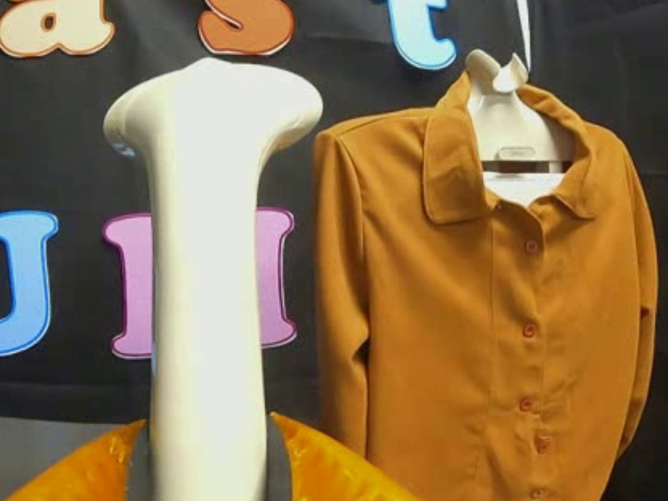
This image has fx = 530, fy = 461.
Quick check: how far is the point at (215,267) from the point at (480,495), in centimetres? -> 51.8 centimetres.
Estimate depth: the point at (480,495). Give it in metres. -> 0.505 metres.
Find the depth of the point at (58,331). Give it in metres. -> 0.876 metres.
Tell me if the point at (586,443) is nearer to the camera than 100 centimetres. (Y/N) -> Y.
